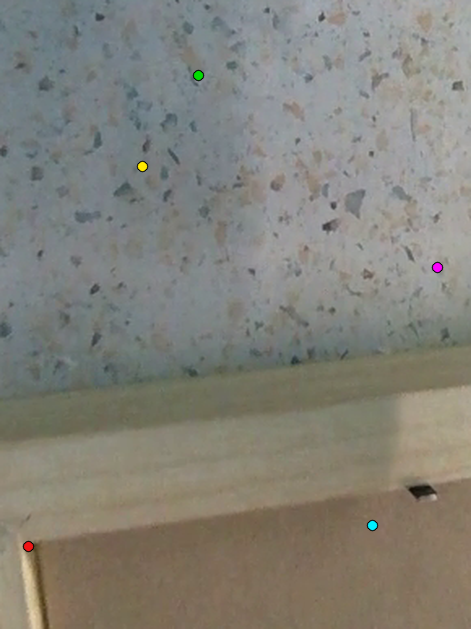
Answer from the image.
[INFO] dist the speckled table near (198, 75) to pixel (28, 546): 9.2 centimeters
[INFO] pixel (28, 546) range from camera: 11.5 centimeters
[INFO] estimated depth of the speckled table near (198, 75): 12.1 centimeters
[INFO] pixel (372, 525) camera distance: 13.0 centimeters
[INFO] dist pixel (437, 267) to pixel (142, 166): 6.4 centimeters
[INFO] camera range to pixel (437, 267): 13.3 centimeters
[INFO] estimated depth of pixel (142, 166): 12.3 centimeters
